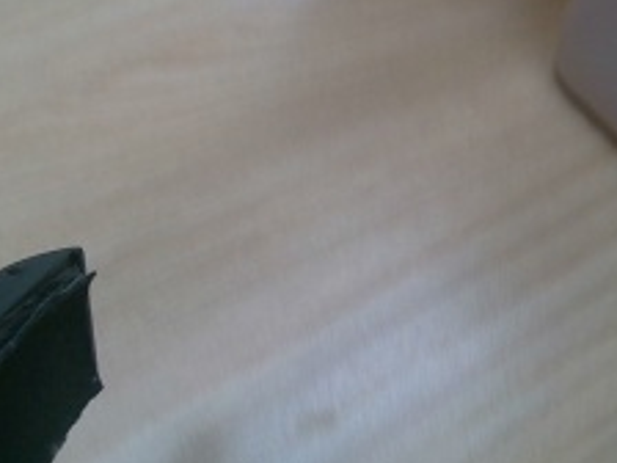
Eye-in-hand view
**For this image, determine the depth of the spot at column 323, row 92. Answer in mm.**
approx. 189 mm

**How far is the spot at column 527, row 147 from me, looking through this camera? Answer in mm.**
approx. 178 mm

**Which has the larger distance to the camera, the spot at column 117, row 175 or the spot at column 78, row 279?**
the spot at column 117, row 175

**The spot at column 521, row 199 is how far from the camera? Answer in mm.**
approx. 169 mm

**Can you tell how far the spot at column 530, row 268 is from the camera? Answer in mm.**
approx. 159 mm

